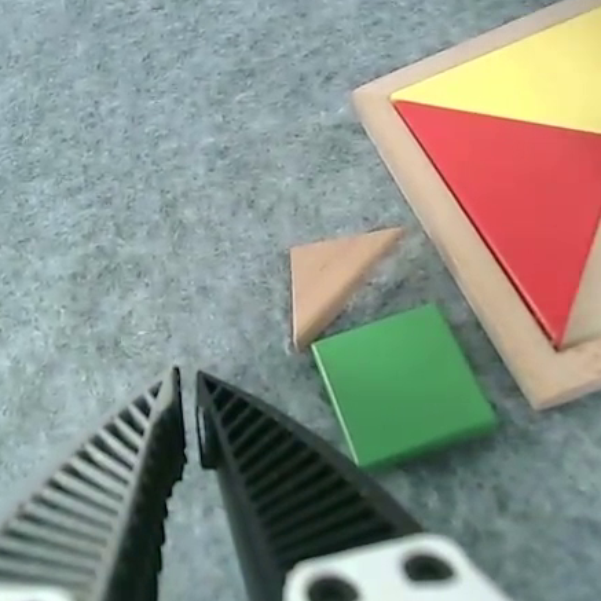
Guess how far the green square is from the lens. Report lengths in centimetres. Roughly is fine. Say it as you would aloud. -> Sixteen centimetres.
Estimate, in the real 3D scene, the distance from the tan triangle seen at (329, 272) to the green square seen at (405, 383). Report lengths in centimetres. Roughly is fine. Say it as you would aloud. -> Four centimetres.
need width of the green square
Report lengths in centimetres. Roughly is fine. Say it as you would aloud. -> Three centimetres.
